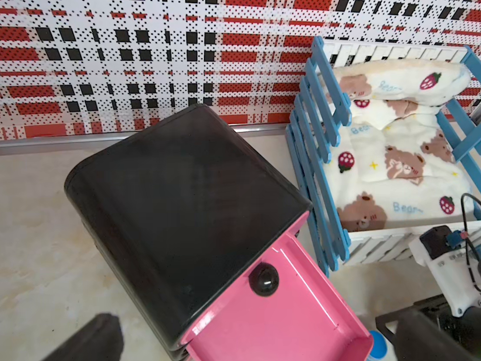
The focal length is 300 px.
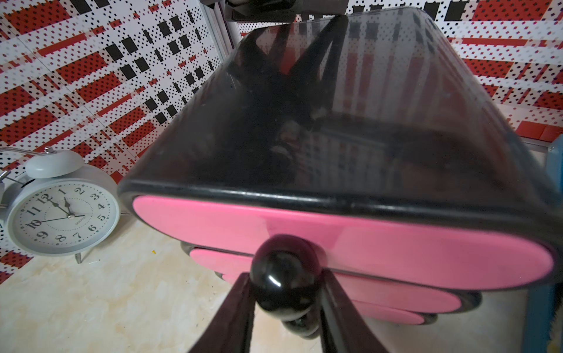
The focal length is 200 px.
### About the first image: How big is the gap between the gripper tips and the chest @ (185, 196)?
Approximately 21.5 centimetres

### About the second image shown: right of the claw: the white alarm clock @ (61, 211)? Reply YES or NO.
NO

